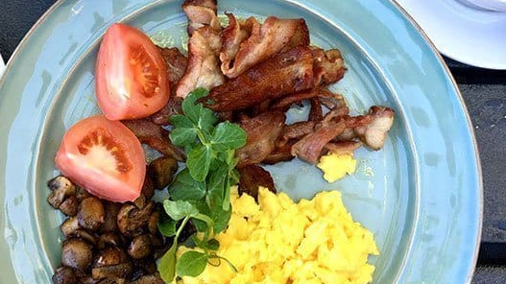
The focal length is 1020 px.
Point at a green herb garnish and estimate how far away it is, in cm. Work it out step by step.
Pixel: (199, 186)
Endpoints: (187, 274), (204, 88)
Size in pixels = √((204 - 187)² + (274 - 88)²) = 187 px
Physical size ≈ 10.0 cm
Depth = focal length · physical size / size in pixels = 1020 · 10.0 / 187 = 54.5 cm
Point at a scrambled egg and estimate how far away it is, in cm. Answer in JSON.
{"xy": [275, 282], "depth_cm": 53.9}
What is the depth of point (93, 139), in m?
0.566
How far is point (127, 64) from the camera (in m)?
0.565
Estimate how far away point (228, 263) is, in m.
0.535
